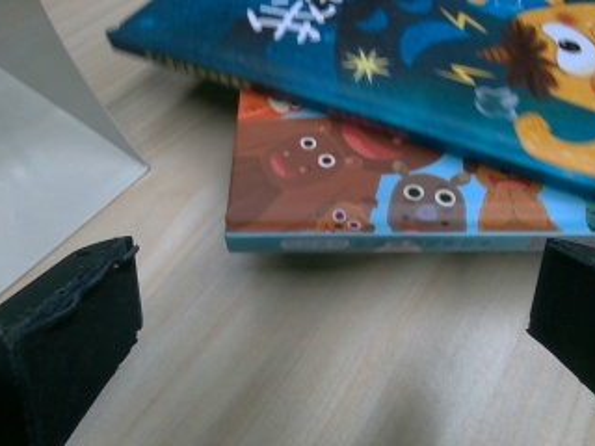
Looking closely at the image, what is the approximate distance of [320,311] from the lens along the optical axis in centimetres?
14.2

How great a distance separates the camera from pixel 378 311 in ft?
0.466

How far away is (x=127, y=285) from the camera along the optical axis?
0.079 m

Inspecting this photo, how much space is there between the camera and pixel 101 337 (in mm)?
71

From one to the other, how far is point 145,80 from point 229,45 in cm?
7.0

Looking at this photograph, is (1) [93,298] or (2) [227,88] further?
(2) [227,88]

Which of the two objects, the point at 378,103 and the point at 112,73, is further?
the point at 112,73

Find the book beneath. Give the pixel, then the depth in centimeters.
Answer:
[389, 199], 12.3 centimeters

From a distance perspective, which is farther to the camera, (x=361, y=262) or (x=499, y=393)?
(x=361, y=262)

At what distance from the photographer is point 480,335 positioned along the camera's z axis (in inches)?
5.43

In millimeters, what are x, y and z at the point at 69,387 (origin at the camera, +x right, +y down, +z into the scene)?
(-35, 26, 62)

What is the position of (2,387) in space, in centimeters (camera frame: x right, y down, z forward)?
(-3.8, 2.1, 5.2)

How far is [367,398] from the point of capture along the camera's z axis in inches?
4.99

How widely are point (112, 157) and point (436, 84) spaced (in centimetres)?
13.5

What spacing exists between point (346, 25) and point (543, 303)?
13.1cm

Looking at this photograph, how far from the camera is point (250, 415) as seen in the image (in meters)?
0.123

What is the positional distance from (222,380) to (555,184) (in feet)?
0.400

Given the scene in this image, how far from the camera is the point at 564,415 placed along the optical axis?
12.4 cm
